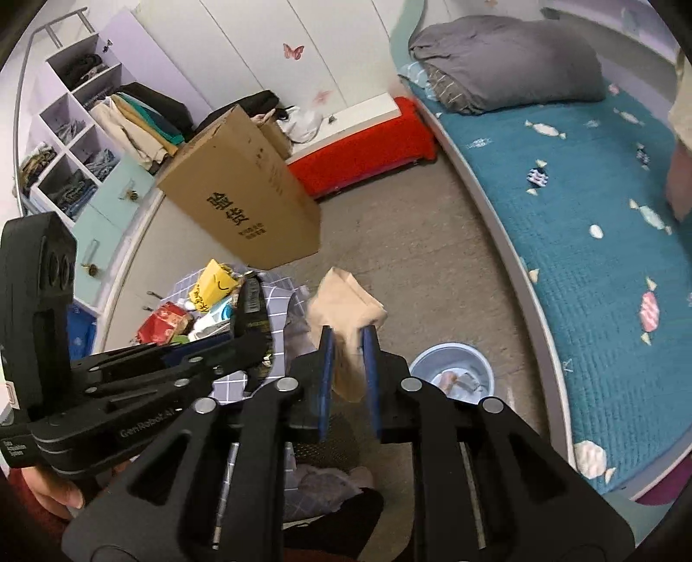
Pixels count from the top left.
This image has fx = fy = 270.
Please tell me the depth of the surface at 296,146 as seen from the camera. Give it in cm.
140.2 cm.
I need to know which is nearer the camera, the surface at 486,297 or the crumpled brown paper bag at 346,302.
The crumpled brown paper bag at 346,302.
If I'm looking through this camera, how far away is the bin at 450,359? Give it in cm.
74.9 cm.
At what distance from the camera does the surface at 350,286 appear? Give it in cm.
14.4 cm.
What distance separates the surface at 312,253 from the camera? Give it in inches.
57.5 in.
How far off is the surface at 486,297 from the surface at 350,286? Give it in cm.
95.6 cm.
